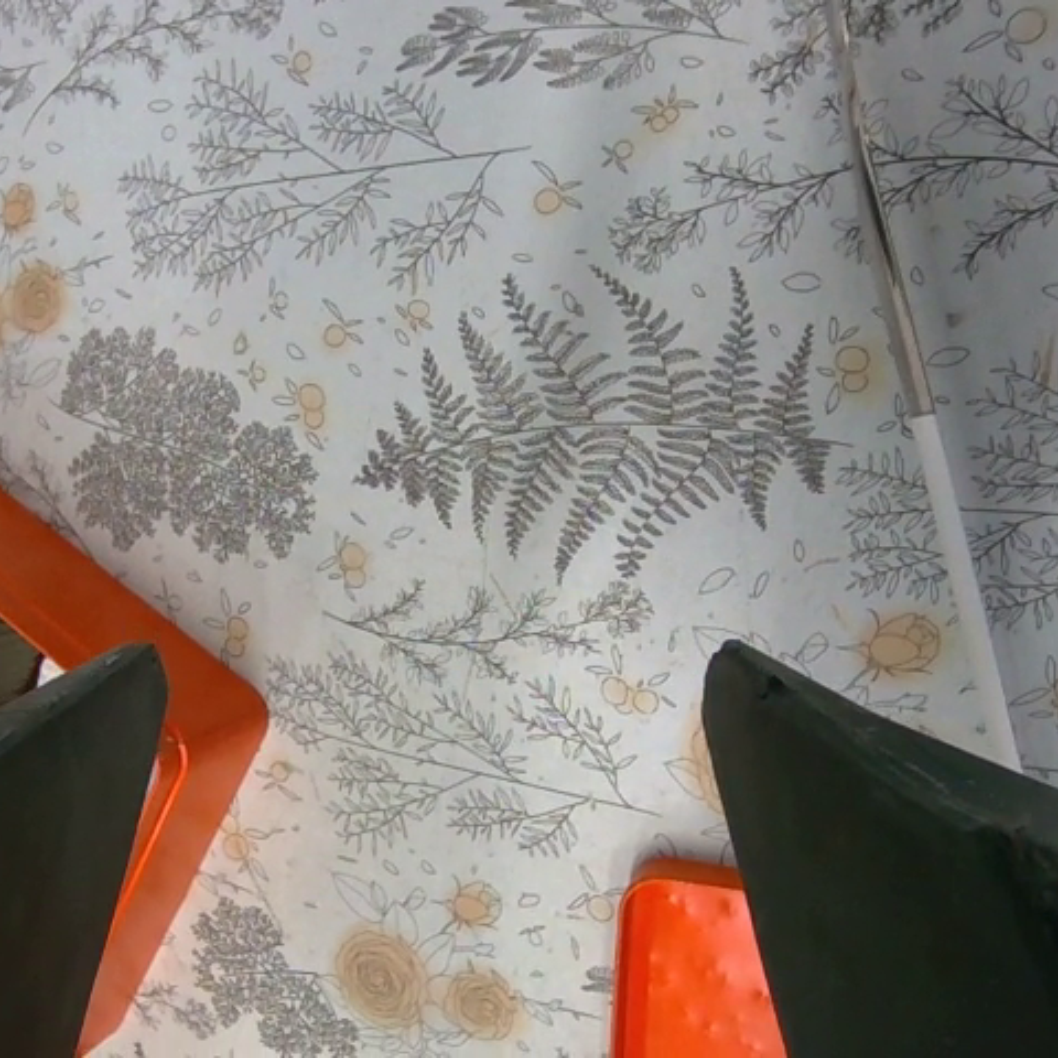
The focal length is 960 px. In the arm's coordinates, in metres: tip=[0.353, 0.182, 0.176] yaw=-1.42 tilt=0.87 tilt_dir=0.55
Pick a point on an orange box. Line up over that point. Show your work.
Orange box: at (38, 583)
Where the gripper would land: (660, 548)
Error right in the picture ≈ -0.232 m
Error up in the picture ≈ -0.018 m
Picture right, in the arm's axes = (cos(yaw), sin(yaw)) = (cos(-1.42), sin(-1.42)) = (0.150, -0.989)
Picture up, in the arm's axes = (-sin(yaw), cos(yaw)) = (0.989, 0.150)
Move = error right · picture right + error up · picture up = -0.232 · (0.150, -0.989) + (-0.018) · (0.989, 0.150) = (-0.053, 0.227) m
Goal = tip + move = (0.353, 0.182) + (-0.053, 0.227) = (0.300, 0.409) m
Distance to move = √((-0.053)² + 0.227²) = 0.233 m
Lined up before moving (within 0.02 m)? 0.233 ≥ 0.02, so no
